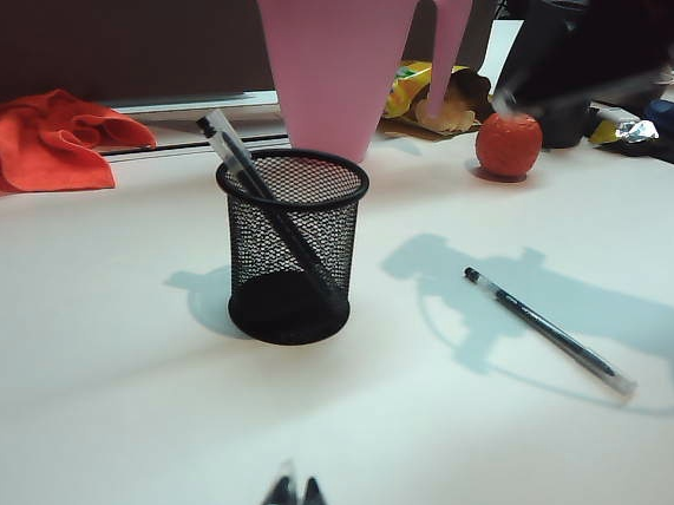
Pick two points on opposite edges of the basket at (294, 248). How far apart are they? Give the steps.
Actual span ≈ 12.6 cm
Opposite edges: (292, 149), (292, 343)
Span in the image = 343 - 149 = 194 px
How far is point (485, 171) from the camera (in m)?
0.624
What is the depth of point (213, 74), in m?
0.695
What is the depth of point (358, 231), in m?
0.473
